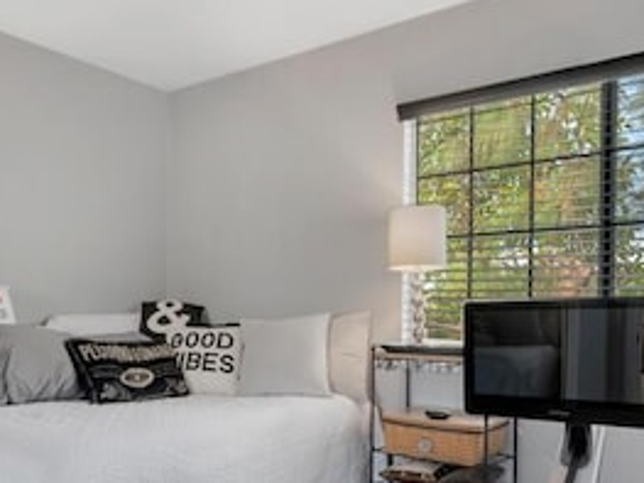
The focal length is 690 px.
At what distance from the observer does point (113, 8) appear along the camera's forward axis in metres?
3.19

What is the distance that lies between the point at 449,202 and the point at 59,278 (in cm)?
199

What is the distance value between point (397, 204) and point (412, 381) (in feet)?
2.79

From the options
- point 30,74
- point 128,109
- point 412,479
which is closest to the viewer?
point 412,479

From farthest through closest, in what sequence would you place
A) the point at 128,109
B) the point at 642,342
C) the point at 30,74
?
the point at 128,109 > the point at 30,74 > the point at 642,342

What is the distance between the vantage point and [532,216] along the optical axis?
3.31 meters

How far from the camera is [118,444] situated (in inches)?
76.3

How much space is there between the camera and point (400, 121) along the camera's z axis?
3.59 metres

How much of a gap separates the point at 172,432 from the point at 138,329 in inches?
60.6

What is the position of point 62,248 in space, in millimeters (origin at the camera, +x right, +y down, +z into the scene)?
(-1413, 30, 3580)

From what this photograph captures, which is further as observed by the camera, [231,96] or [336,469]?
[231,96]

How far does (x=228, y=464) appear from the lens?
7.46 ft

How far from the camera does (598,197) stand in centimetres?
318

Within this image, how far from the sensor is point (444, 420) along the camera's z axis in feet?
9.63

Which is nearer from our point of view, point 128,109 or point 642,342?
point 642,342

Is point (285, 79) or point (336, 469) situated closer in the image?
point (336, 469)

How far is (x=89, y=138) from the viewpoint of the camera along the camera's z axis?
150 inches

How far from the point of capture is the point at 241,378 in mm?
3265

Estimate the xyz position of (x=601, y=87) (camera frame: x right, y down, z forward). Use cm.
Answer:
(105, -59, 323)

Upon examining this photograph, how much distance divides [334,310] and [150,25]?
1683mm

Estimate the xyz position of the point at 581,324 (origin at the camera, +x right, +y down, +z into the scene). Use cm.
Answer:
(73, 26, 231)

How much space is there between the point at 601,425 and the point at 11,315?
7.74ft

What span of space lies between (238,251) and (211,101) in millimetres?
926
